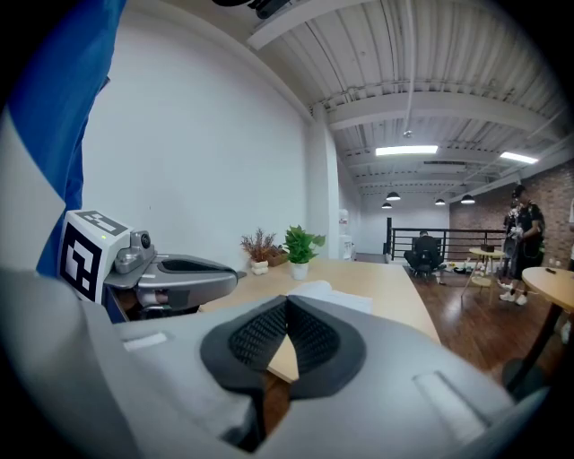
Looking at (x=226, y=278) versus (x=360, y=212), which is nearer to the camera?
(x=226, y=278)

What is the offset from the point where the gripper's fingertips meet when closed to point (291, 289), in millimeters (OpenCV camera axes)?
(31, 232, 501)

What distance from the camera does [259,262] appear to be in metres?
0.794

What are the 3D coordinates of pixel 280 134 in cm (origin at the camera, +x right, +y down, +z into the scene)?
(-6.8, -96.8, 122.4)

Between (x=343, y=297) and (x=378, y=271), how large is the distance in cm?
46.0

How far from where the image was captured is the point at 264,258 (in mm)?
800

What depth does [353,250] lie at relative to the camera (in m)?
3.532

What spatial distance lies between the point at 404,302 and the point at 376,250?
543.5 centimetres

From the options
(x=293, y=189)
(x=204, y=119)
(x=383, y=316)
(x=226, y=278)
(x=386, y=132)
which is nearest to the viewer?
(x=226, y=278)

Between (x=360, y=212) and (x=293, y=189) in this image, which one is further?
(x=360, y=212)

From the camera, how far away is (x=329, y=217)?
5.505ft

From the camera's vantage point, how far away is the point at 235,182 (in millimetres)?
861

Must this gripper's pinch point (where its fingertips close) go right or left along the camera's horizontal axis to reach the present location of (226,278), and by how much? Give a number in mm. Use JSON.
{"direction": "left", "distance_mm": 59}

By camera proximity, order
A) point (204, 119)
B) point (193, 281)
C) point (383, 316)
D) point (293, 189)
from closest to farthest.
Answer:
point (193, 281) < point (383, 316) < point (204, 119) < point (293, 189)

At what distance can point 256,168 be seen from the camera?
101.1cm

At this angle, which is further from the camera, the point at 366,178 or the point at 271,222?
the point at 366,178

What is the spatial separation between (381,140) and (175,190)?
3.752 metres

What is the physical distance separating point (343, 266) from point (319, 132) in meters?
1.814

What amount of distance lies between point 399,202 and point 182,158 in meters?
6.127

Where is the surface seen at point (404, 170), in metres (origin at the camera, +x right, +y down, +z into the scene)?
(3.964, -1.974, 3.517)

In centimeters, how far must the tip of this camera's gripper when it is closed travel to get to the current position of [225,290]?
6.8

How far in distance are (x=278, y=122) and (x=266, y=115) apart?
0.580 feet

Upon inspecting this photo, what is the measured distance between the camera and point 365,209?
16.403 feet

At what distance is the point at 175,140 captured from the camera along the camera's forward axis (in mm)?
516

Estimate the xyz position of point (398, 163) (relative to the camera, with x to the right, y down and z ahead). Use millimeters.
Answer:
(3349, -1963, 3134)

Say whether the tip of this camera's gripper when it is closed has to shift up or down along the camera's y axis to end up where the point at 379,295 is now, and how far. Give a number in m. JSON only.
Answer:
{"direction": "down", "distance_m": 0.236}

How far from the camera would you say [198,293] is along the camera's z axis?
0.363ft
